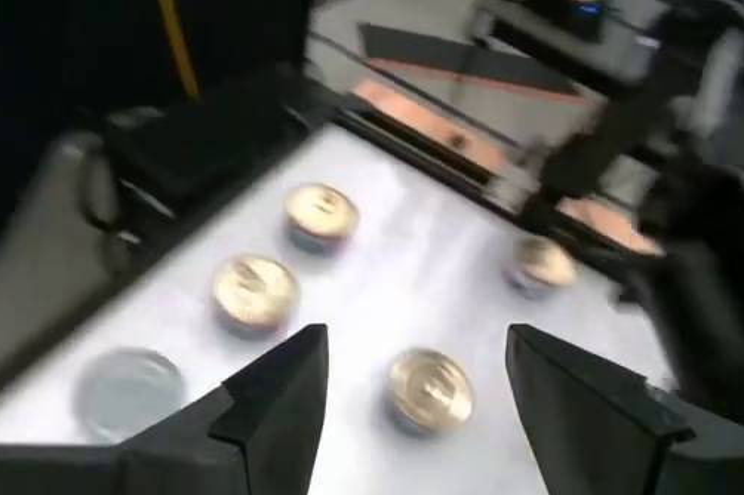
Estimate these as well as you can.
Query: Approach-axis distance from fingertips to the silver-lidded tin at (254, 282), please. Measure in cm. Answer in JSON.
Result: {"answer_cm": 39}
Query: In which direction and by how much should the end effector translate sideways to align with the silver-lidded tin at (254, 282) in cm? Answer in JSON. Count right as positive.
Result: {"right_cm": -14}
